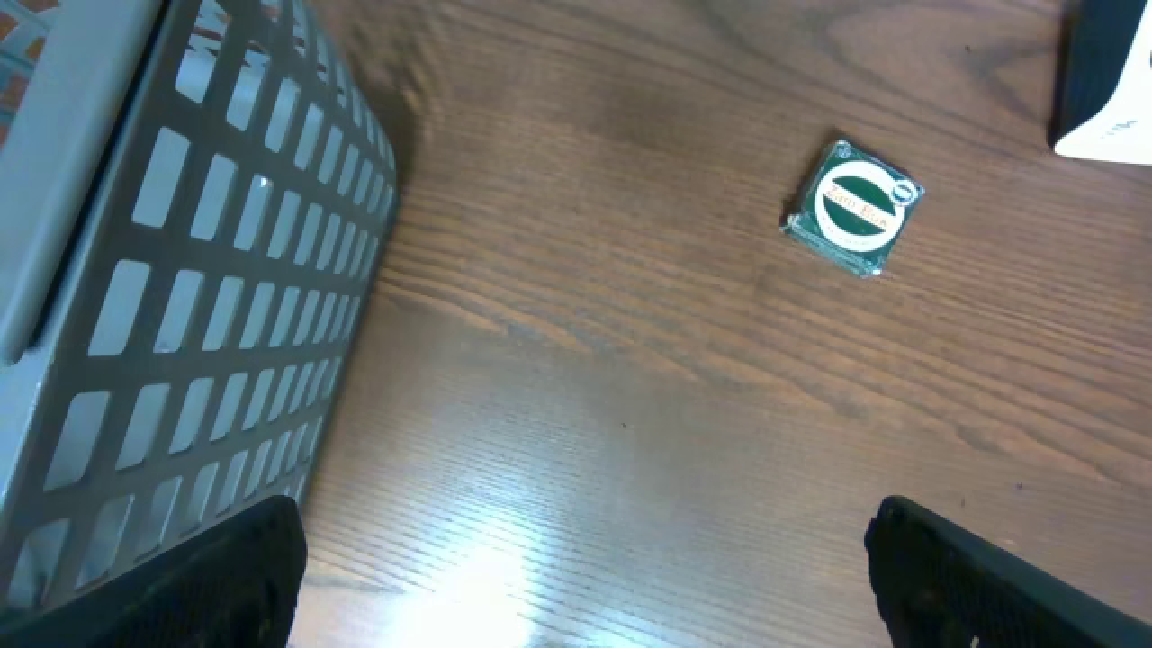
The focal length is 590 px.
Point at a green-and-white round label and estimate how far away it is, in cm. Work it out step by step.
Location: (861, 197)
Opposite edges: (818, 185), (900, 226)
Apparent size = √((900 − 818)² + (226 − 185)²) = 92 px
Real size ≈ 5.6 cm
Depth = focal length × real size ÷ apparent size = 590 × 5.6 ÷ 92 = 35.9 cm
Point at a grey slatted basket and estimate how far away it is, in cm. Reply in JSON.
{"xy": [198, 162], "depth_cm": 16.8}
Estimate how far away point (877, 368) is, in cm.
37.7
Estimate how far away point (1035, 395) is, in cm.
37.5
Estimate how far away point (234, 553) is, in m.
0.081
